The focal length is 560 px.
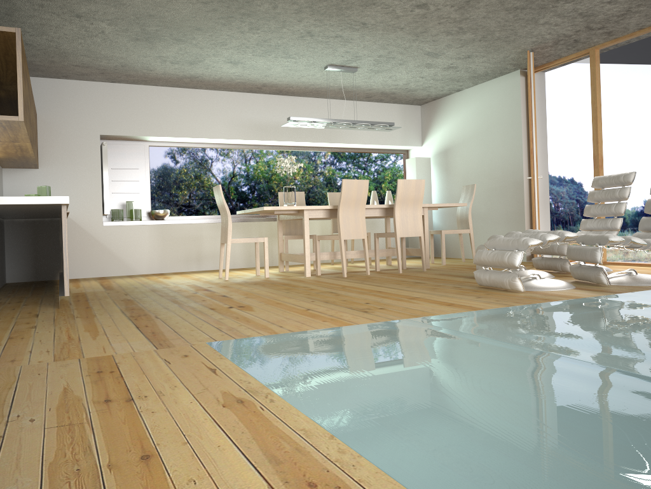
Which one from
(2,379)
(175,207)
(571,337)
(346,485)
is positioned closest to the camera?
(346,485)

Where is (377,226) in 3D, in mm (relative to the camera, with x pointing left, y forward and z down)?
(-807, 8775, -19)

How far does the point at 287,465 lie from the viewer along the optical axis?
1232 mm

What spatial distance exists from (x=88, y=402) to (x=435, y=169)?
7.66 meters

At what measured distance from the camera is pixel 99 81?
7053 millimetres

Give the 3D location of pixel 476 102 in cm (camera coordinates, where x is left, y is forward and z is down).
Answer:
(-213, 794, -175)

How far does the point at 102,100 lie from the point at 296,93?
260 centimetres

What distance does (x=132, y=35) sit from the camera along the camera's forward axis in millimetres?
5493

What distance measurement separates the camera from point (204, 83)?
7.35 meters

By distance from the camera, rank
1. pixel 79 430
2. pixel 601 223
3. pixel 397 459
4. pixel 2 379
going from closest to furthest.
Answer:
pixel 397 459 → pixel 79 430 → pixel 2 379 → pixel 601 223

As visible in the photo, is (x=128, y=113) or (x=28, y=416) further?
(x=128, y=113)

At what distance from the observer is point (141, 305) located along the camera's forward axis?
4112 millimetres

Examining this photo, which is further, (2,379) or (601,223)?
(601,223)

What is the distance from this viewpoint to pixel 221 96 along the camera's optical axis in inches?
305

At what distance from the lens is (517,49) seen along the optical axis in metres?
6.36

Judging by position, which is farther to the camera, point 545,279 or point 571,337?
point 545,279

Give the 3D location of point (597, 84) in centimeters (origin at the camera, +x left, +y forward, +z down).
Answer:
(-305, 632, -160)

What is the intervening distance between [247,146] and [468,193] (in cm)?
326

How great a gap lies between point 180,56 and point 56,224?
258 centimetres

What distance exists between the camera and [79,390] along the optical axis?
1.89 m

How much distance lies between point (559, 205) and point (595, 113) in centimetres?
1587

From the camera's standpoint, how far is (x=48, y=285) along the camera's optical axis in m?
6.08

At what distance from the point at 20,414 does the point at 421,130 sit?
322 inches
